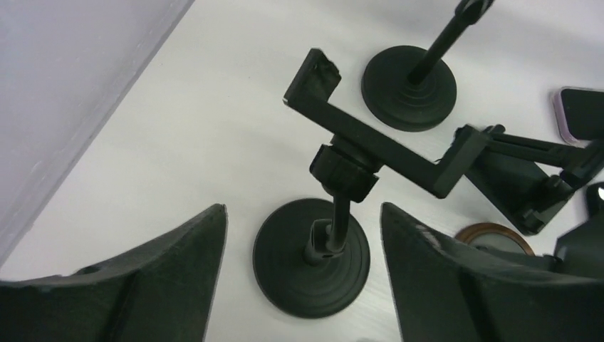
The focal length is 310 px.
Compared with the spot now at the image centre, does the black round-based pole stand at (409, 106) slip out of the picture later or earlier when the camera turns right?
later
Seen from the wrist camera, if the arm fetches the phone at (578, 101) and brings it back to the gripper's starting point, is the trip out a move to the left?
no
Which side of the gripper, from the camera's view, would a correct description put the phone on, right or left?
right
